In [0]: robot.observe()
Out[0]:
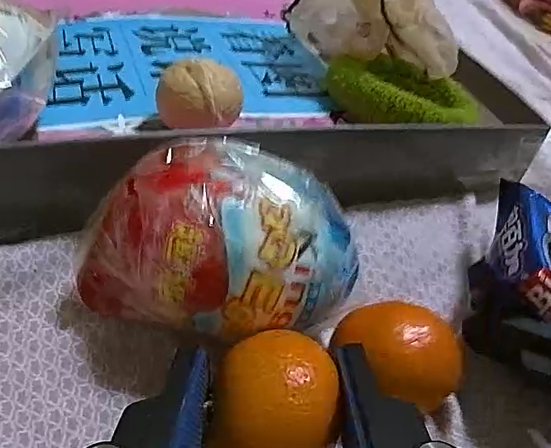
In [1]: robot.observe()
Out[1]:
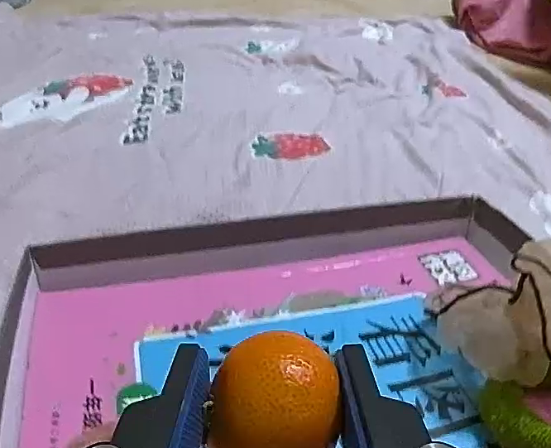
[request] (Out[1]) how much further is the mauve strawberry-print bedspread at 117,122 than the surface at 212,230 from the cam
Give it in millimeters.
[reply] 181 millimeters
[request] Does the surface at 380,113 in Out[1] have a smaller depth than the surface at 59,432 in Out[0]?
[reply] no
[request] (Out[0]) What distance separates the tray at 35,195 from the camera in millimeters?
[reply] 138 millimeters
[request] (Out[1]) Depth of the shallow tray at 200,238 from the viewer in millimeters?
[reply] 303 millimeters
